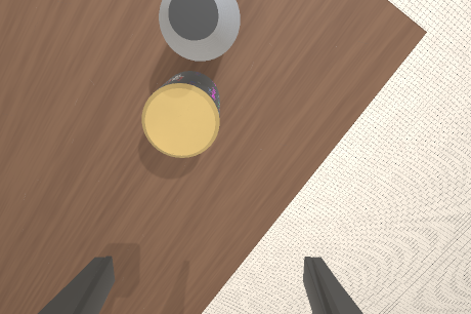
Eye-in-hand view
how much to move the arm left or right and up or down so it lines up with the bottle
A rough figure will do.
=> 1 cm to the left / 9 cm up
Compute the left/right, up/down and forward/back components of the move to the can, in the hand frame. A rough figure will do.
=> 4 cm to the left / 1 cm up / 18 cm forward
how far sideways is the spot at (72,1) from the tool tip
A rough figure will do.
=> 18 cm to the left
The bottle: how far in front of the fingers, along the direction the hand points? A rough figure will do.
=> 10 cm
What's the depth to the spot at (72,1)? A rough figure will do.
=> 35 cm
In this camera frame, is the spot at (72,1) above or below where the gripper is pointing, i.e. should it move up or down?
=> up
